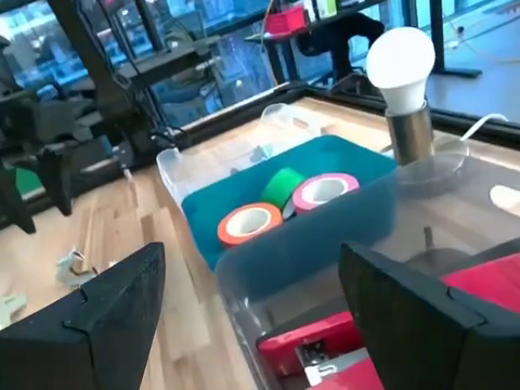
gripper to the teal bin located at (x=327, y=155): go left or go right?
right

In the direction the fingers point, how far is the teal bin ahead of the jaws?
about 291 mm

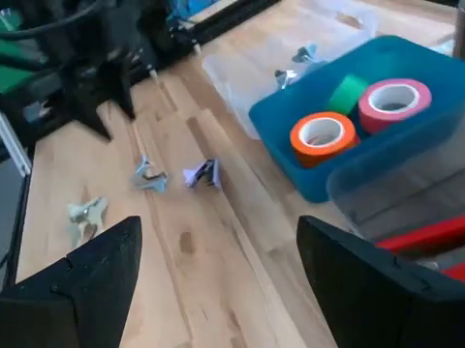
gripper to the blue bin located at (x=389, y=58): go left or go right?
right

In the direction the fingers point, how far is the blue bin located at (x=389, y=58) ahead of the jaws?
about 290 mm

